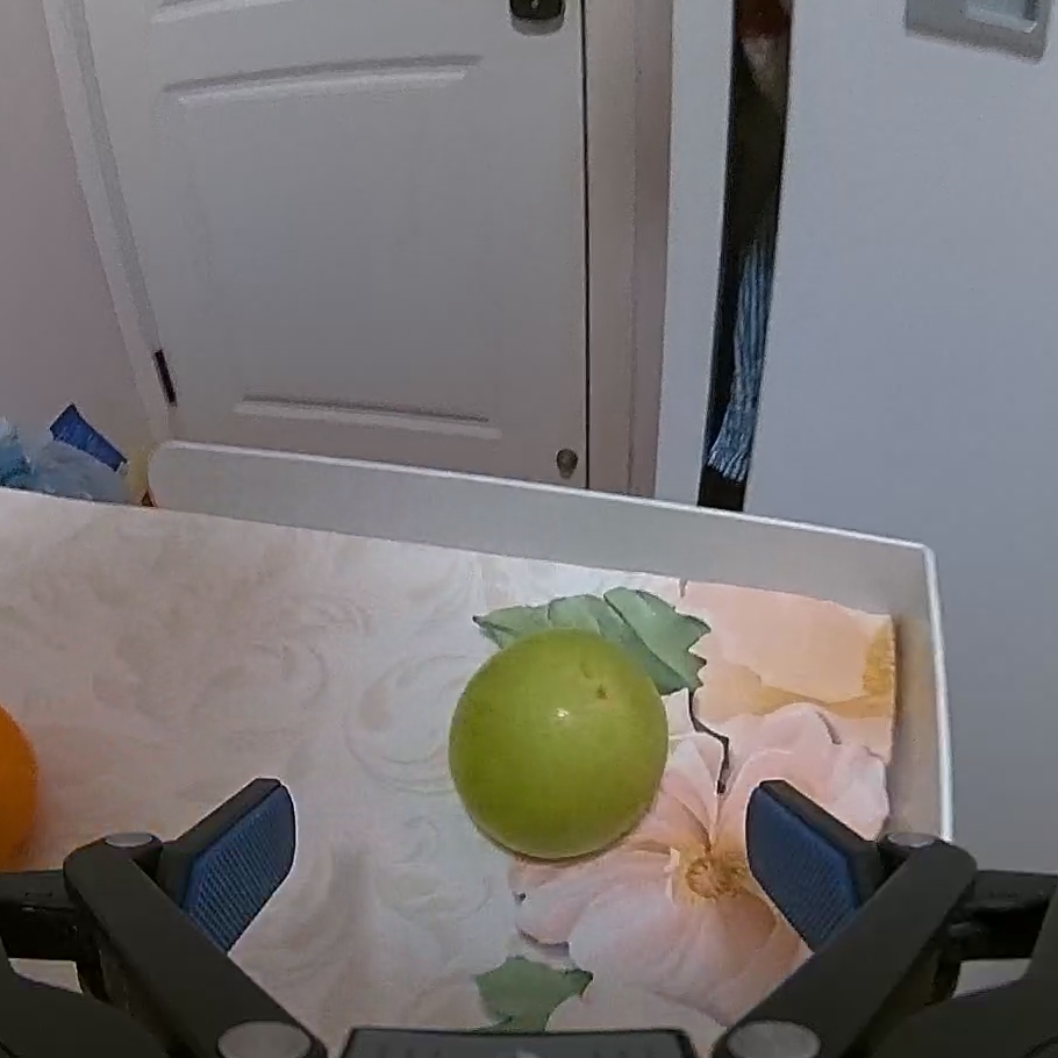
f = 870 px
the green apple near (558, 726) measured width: 2 inches
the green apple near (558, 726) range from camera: 7 inches
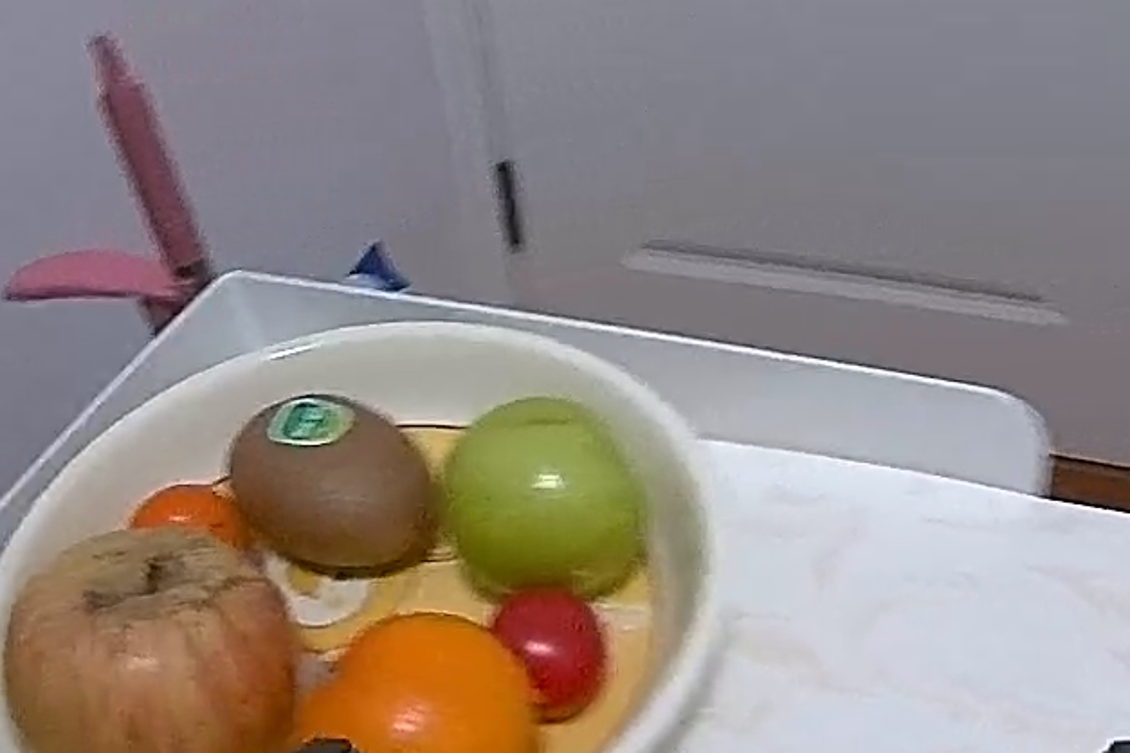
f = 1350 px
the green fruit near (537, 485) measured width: 2 inches
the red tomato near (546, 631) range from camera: 12 inches
